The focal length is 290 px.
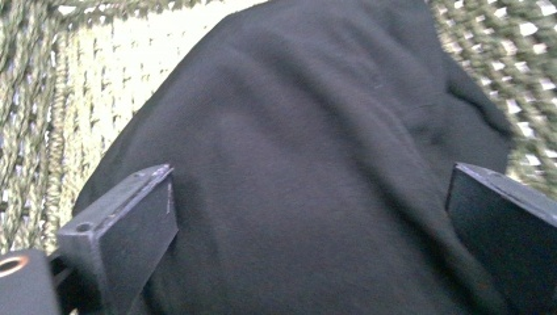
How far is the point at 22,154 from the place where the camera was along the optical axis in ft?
0.487

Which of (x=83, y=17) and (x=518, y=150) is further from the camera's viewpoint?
(x=83, y=17)

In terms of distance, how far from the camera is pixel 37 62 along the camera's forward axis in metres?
0.173

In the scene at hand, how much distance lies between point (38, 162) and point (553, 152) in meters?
0.273

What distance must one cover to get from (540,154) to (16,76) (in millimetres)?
286

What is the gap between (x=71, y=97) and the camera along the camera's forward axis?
0.180 meters

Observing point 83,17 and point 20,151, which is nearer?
point 20,151

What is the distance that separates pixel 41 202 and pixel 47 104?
0.207 feet

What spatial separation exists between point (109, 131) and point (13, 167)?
47 millimetres

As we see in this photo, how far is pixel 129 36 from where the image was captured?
0.649 feet

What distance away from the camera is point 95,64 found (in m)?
0.190

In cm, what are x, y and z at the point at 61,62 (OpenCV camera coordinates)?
(-14.5, -6.4, 18.9)

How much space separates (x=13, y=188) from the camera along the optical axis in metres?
0.139

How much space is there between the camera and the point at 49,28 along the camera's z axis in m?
0.188

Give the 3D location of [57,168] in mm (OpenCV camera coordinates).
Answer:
(-127, 7, 162)

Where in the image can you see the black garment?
[309, 171]

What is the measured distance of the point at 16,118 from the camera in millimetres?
150
